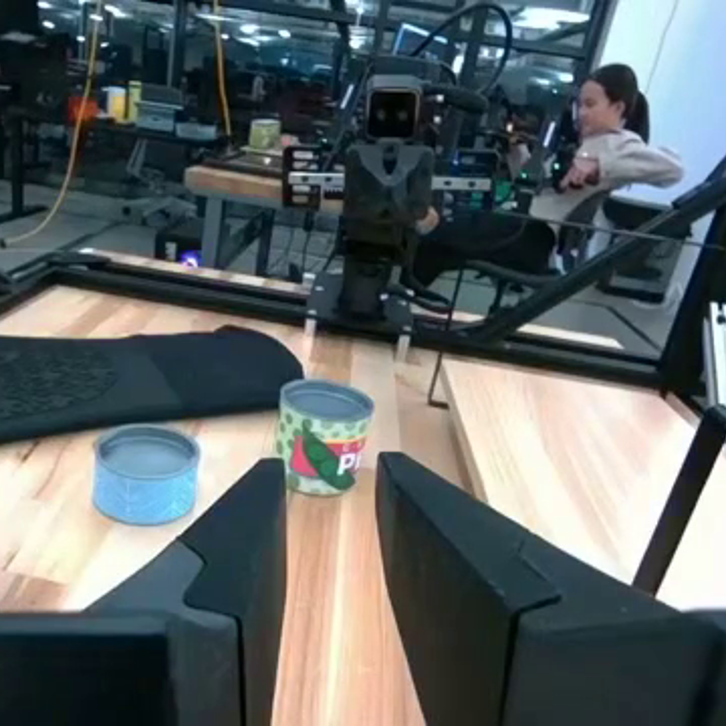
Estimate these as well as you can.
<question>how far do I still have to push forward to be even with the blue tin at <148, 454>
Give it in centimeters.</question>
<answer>The blue tin at <148, 454> is 27.1 cm ahead.</answer>
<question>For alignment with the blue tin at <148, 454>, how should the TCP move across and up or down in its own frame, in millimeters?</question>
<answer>Move 87 mm to the left and 135 mm down.</answer>
